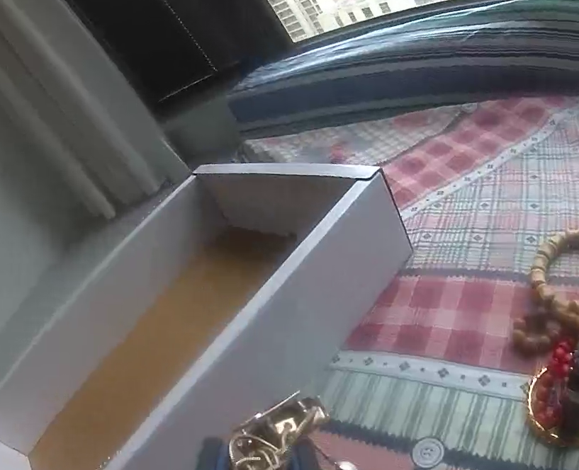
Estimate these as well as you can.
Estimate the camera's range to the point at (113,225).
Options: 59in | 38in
38in
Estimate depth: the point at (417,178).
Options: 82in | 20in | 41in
20in
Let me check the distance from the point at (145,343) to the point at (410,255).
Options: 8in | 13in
13in
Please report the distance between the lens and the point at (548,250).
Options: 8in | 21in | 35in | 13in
13in
